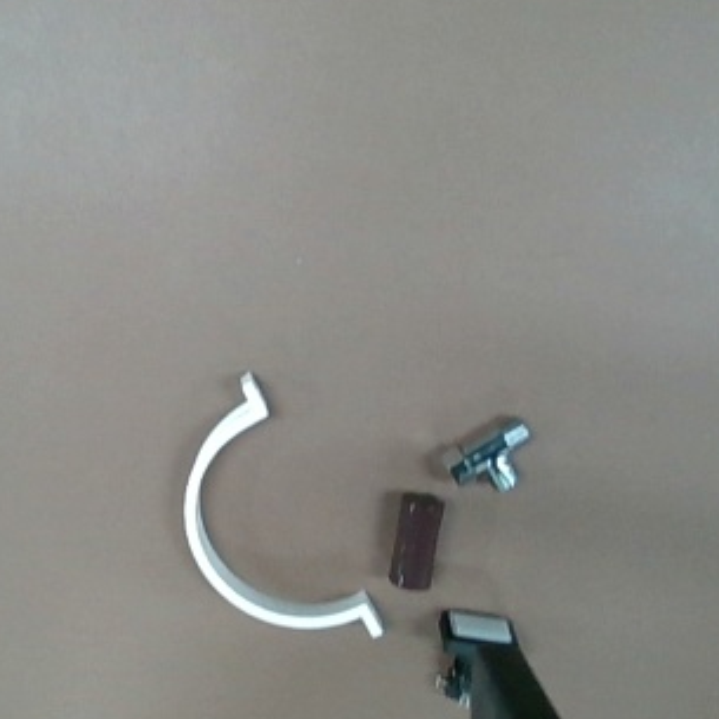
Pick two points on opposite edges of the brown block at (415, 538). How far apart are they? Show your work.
Real span ≈ 6.7 cm
Opposite edges: (406, 590), (424, 493)
Span in pixels = √((424 − 406)² + (590 − 493)²) = 99 px
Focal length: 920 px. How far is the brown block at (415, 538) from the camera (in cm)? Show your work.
Depth = focal length × real span ÷ span in pixels = 920 × 6.7 ÷ 99 = 62.3 cm
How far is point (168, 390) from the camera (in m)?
0.627
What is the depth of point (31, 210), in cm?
61.0
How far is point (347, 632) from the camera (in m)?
0.650
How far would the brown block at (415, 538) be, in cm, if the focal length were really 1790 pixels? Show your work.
Depth = focal length × real span ÷ span in pixels = 1790 × 6.7 ÷ 99 = 121.1 cm
